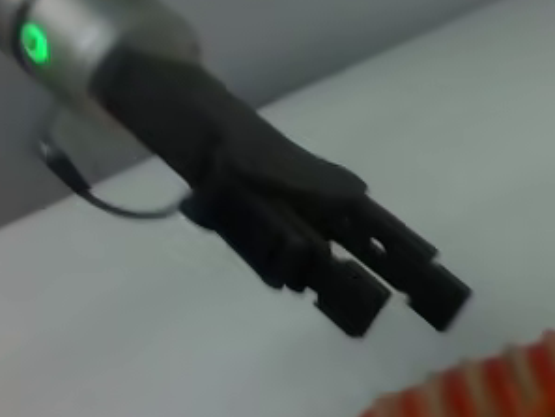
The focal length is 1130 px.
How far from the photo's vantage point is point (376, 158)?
28.07 inches

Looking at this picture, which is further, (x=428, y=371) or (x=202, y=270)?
(x=202, y=270)

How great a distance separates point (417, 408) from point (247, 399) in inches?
4.56

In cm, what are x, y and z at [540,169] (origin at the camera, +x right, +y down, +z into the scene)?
(14.6, -2.2, 61.9)

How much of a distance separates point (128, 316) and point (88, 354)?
0.03 m

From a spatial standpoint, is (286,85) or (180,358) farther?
(286,85)

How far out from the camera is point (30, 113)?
877 millimetres

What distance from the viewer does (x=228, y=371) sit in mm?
553

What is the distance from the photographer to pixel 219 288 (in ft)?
2.08

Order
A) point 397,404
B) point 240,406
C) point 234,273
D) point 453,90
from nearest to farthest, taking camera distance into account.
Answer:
point 397,404 < point 240,406 < point 234,273 < point 453,90

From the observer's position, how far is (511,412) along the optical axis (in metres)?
0.42

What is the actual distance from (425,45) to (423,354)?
41.1 centimetres

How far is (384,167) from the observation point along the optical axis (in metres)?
0.70

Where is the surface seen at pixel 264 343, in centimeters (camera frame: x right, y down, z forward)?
(-0.6, 6.7, 56.4)

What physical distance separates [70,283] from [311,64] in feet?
0.93

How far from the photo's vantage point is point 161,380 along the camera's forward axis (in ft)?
1.87

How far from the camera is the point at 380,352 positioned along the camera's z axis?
1.703 feet

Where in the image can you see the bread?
(533,395)
